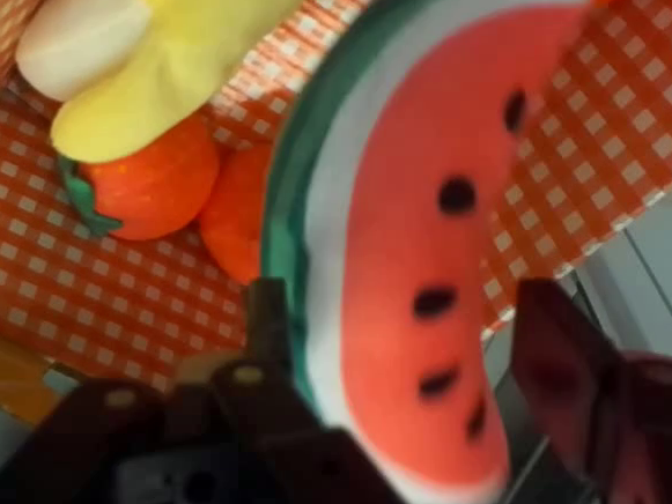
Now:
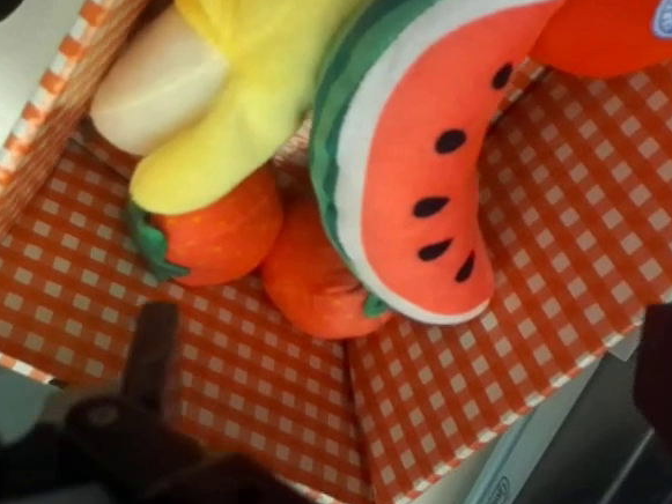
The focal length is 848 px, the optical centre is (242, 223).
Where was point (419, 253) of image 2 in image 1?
hidden
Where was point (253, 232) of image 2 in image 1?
[185, 182]
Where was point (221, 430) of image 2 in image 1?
[148, 383]
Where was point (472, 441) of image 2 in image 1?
hidden
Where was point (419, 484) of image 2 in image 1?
hidden
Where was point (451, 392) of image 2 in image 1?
hidden
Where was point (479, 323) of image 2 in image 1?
hidden
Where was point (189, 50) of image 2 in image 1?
out of view
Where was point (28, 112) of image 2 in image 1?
out of view
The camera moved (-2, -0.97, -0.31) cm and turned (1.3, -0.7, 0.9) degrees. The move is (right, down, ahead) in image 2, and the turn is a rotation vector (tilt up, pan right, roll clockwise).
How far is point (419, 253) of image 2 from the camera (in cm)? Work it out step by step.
Same point in image 1: hidden, so can't triangulate
Depth by eye ≈ 24.9 cm
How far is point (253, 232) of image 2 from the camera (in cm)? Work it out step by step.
Same point in image 1: (185, 182)
Lens distortion: small
With the camera's turn undone = (185, 182) rotated by (-1.3, 0.7, -0.9) degrees = (195, 202)
Shift in x = 195 - 253 = -58 px
Pixels from centre = 195 - 242 = -47 px
Depth = (focal length · move right - pixels from centre · move ahead) / shift = (848 · (-2) - (-47) · (-0.31)) / (-58) = (-1696 - 14.57) / (-58) = -1710.57 / (-58) = 29.5 cm
